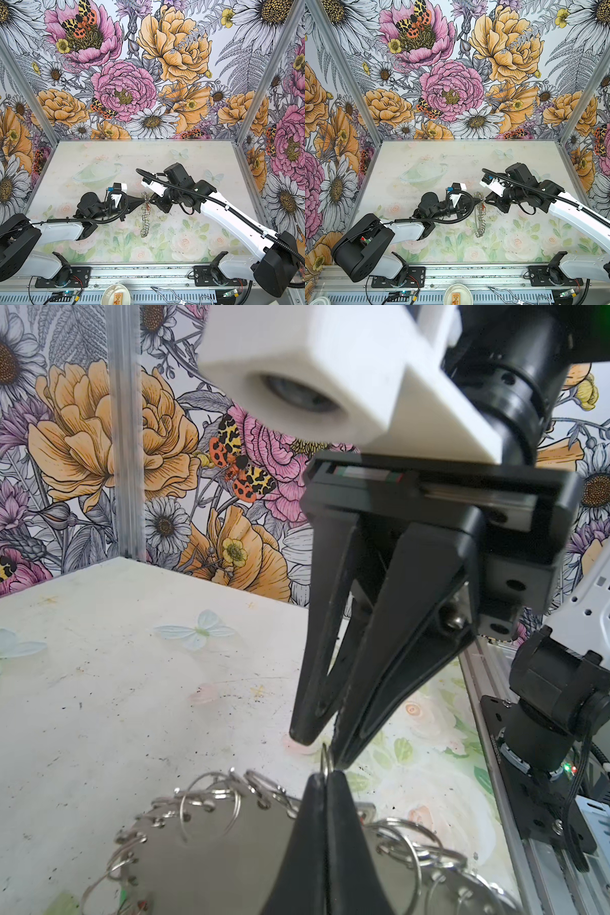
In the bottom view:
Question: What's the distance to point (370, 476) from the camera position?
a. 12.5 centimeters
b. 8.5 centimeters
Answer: a

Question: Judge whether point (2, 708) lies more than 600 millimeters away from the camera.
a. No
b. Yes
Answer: a

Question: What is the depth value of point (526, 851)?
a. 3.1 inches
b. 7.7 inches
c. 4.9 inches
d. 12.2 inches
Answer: d

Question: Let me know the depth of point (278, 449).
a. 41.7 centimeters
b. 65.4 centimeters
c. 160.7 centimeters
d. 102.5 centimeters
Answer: b

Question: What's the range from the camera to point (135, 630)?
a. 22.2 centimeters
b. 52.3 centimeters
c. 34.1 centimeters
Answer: b

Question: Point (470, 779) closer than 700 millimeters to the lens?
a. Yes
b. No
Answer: a

